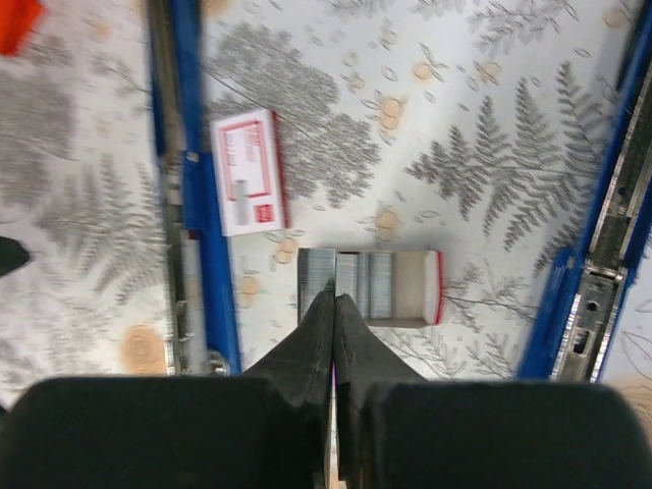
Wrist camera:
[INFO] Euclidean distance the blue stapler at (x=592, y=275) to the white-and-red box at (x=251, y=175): 17.8cm.
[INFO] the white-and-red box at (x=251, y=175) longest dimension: 6.7cm.
